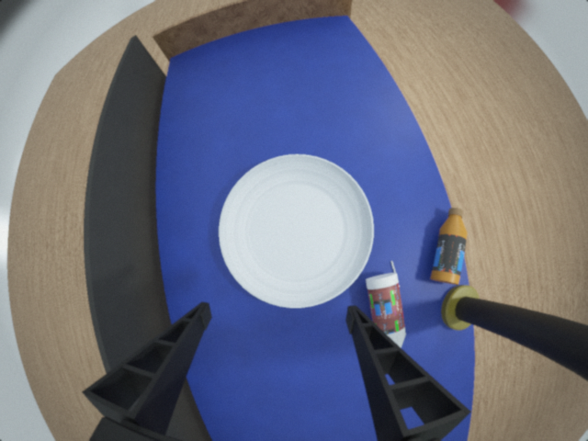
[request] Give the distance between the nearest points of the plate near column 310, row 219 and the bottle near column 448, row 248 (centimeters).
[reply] 12.8
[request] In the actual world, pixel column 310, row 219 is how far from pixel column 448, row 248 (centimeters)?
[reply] 25.2
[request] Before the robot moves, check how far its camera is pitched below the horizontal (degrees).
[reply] 78
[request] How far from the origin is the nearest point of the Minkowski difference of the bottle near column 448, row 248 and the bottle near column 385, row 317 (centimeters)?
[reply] 6.8
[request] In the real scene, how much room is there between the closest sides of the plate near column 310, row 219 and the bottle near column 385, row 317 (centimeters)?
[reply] 1.7
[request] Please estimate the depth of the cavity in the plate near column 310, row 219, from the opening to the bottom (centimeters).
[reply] 3.0
